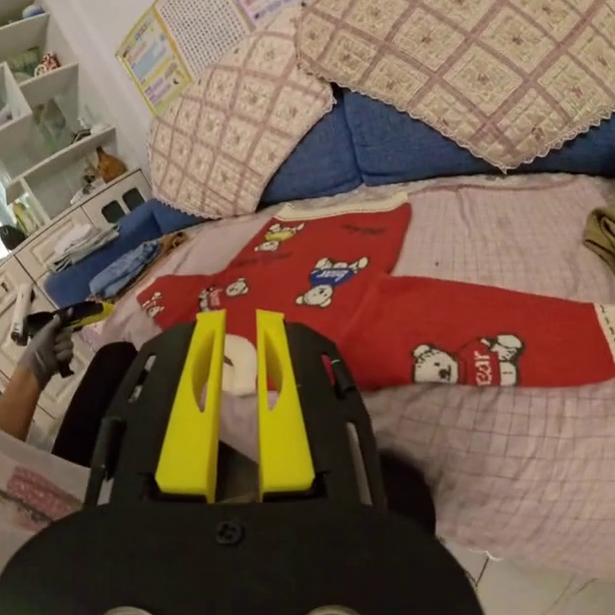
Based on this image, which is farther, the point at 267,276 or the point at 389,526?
the point at 267,276

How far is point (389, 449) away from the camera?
0.703ft

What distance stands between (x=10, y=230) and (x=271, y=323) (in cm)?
155.0

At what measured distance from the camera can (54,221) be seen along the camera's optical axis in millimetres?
929

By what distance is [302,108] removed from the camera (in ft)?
1.971

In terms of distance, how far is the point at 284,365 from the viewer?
3.52 inches

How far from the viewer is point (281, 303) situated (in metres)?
0.385

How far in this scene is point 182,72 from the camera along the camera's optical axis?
0.945 m

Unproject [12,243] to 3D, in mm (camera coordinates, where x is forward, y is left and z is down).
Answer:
(804, 1345, -320)

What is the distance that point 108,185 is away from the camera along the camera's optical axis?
3.724 ft

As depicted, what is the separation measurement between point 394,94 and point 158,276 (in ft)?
2.351

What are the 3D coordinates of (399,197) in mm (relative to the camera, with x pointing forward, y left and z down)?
(488, -173, -198)

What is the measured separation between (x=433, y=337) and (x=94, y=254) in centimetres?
114.3

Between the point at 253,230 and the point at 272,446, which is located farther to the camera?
the point at 253,230

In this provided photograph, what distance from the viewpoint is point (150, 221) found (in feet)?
3.466

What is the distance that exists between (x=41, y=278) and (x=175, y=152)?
86.7 cm

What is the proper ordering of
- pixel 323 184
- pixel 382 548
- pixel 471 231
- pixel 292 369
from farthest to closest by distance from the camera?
pixel 323 184
pixel 471 231
pixel 292 369
pixel 382 548

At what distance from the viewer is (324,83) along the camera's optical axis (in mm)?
574

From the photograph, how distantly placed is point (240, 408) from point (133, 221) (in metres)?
1.093

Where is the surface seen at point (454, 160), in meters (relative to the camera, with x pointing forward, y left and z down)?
(0.489, -0.305, -0.287)

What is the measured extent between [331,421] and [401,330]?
211mm

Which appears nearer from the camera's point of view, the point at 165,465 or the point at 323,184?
the point at 165,465

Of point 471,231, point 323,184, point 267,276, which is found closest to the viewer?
point 471,231
